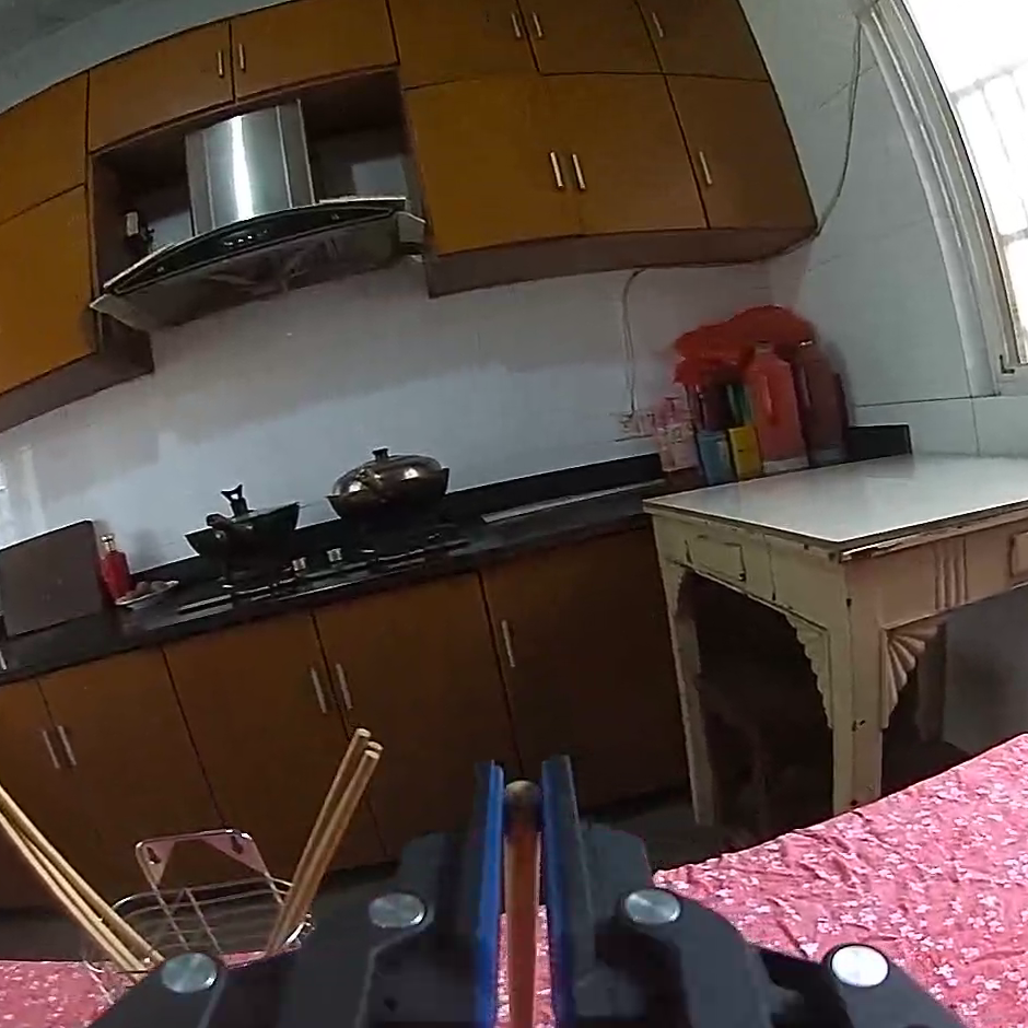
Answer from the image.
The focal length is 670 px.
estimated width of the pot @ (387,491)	0.17 meters
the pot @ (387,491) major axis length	0.26 meters
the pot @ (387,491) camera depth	1.56 meters
